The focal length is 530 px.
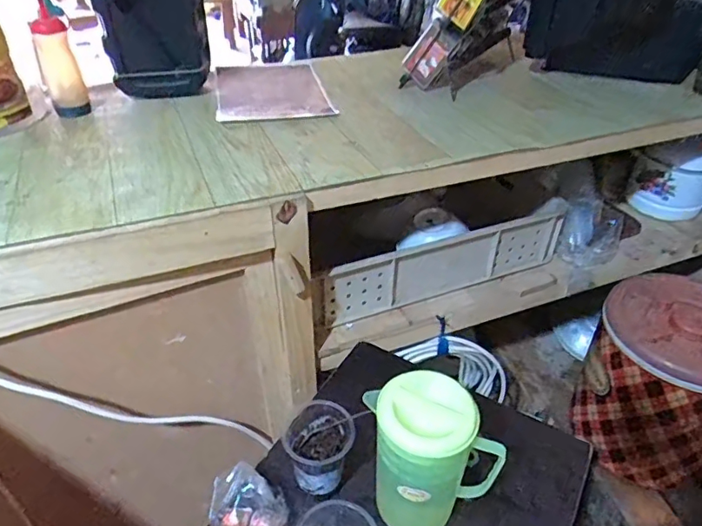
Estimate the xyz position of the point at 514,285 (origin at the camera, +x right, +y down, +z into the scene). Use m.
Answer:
(0.340, 0.046, 1.094)

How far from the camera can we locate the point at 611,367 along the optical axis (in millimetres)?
929

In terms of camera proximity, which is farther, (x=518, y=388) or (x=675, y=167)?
(x=518, y=388)

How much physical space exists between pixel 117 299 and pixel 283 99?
1.940 ft

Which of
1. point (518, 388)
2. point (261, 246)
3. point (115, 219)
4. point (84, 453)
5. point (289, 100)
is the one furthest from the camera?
point (518, 388)

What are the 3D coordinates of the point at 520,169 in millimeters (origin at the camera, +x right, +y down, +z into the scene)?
(287, -158, 889)

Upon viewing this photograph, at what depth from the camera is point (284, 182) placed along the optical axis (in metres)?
0.773

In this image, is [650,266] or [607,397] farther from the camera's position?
[650,266]

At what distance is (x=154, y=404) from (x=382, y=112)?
657mm

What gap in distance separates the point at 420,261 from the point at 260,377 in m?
0.362

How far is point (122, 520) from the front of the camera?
3.273 feet

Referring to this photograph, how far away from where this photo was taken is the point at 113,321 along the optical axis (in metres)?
0.781

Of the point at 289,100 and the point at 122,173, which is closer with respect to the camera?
the point at 122,173

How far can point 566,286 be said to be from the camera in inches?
44.63

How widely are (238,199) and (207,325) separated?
236 millimetres

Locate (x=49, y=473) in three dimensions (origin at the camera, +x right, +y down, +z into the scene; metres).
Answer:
(-0.498, 0.347, 0.876)

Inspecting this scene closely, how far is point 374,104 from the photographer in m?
1.019

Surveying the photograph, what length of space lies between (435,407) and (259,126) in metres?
0.582

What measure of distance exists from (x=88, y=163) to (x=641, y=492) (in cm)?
112.6

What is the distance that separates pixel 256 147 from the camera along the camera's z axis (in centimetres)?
85.7

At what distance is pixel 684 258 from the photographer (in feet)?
4.137

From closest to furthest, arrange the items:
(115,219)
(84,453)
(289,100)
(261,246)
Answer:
(115,219) < (261,246) < (84,453) < (289,100)

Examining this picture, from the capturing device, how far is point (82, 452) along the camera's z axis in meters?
0.877
